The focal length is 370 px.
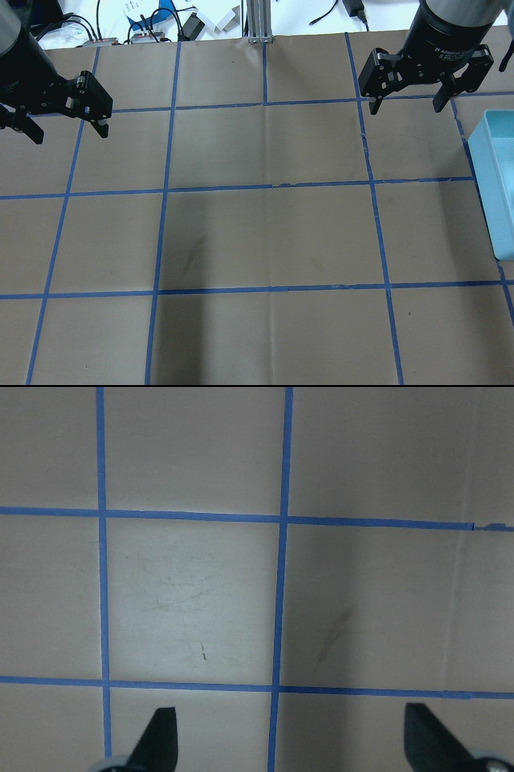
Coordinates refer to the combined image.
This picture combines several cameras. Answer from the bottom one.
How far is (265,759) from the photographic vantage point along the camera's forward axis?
55.2 centimetres

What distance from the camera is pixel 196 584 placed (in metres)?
0.512

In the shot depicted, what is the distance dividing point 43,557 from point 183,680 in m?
0.256

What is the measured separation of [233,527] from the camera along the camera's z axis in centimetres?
50.0

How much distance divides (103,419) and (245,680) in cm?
39.9

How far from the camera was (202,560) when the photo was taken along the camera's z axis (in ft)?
1.664

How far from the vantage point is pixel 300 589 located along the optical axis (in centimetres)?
51.3

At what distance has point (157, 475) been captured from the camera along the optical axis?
49.0cm

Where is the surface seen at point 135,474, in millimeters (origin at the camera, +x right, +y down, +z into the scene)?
(-163, -141, 490)

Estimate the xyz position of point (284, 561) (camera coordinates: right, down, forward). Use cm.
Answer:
(3.5, -2.7, 50.7)

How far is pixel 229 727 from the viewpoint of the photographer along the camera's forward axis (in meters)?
0.545

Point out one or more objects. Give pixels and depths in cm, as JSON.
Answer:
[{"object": "blue tape grid", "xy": [281, 589], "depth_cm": 51.3}]

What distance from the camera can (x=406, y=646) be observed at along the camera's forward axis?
0.525 m

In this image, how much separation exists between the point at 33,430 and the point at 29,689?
1.174 ft

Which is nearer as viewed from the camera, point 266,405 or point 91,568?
point 266,405

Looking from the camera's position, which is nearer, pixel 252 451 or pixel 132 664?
pixel 252 451
